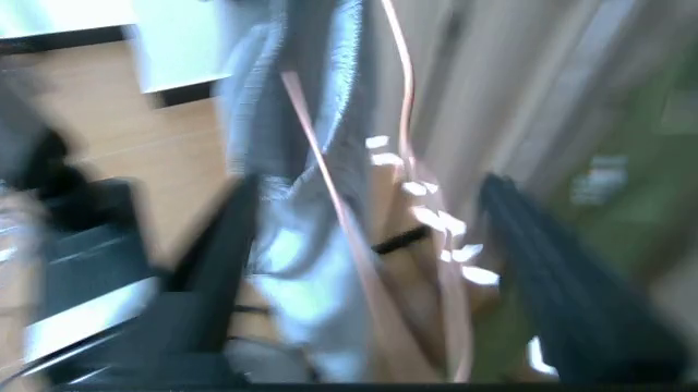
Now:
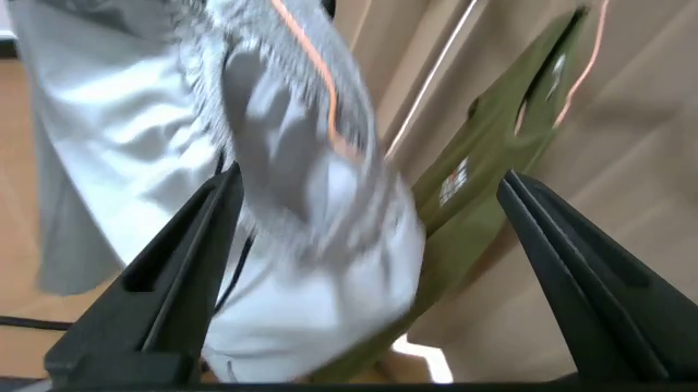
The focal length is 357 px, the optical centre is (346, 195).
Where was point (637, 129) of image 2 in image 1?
out of view
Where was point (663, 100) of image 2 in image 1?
out of view
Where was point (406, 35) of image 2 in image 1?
[545, 32]
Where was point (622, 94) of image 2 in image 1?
out of view
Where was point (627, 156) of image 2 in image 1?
out of view
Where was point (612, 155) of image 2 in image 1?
out of view
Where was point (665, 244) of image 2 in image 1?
out of view
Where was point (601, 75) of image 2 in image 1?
out of view
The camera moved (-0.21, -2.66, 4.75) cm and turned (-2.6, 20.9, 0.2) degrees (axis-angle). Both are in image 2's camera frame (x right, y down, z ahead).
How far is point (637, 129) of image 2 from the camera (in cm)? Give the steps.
In image 1: out of view, so can't triangulate
Depth by eye: about 56.0 cm
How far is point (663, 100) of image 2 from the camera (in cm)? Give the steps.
In image 1: out of view, so can't triangulate
Depth by eye: about 52.4 cm
